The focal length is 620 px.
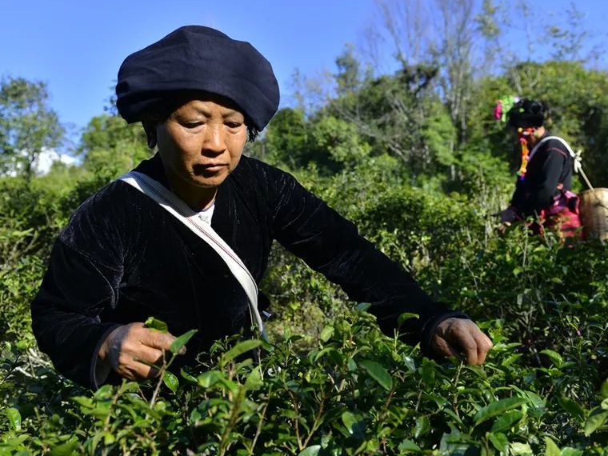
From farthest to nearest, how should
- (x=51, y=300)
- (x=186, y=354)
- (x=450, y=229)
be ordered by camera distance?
(x=450, y=229) → (x=186, y=354) → (x=51, y=300)

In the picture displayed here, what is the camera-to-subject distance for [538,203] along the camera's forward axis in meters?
4.74

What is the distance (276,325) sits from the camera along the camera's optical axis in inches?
214

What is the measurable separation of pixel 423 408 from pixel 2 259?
17.7 ft

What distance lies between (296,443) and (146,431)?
300mm

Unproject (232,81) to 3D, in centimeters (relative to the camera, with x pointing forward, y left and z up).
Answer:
(179, 21, 42)

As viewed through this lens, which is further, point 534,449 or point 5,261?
point 5,261

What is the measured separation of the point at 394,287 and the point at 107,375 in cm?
93

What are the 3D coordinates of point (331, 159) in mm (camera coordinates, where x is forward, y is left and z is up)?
(25771, -1128, 2811)

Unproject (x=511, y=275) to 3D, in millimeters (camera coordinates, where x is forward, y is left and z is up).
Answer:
(3268, -1074, -247)

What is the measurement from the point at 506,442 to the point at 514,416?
47 mm

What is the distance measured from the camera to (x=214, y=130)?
1.80 metres

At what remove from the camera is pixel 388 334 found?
6.59ft

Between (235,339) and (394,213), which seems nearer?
(235,339)

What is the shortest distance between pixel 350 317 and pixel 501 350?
0.49 metres

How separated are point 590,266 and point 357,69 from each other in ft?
88.3

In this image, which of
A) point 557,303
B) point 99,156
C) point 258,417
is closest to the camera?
point 258,417

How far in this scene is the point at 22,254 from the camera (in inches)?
233

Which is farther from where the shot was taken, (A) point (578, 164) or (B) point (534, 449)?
(A) point (578, 164)

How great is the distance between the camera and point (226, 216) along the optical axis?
206cm

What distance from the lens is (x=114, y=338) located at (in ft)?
4.55

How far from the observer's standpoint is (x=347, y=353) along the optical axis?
4.45 feet

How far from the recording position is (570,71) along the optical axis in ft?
62.8
